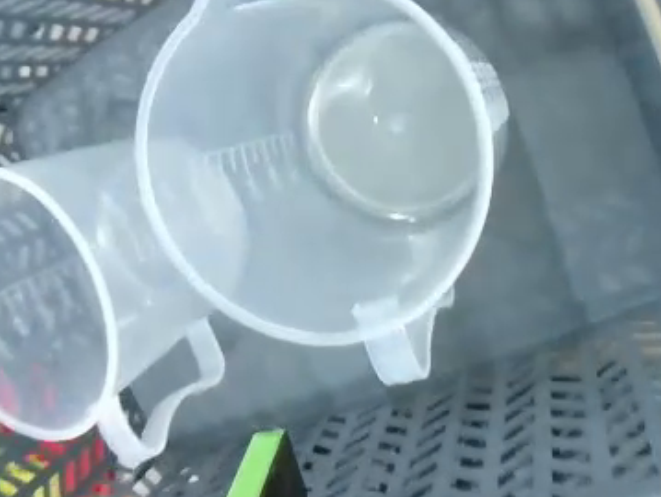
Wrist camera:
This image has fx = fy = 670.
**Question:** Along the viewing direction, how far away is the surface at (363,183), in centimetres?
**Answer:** 27.7 centimetres.

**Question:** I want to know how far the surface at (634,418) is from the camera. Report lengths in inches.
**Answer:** 7.3 inches.

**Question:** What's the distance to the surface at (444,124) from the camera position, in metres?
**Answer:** 0.260 metres.

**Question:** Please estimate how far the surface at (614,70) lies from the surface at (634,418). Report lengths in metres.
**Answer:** 0.132 metres.

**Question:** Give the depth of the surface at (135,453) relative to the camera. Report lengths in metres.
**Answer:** 0.231 metres.

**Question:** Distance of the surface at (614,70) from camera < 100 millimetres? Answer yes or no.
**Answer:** No.

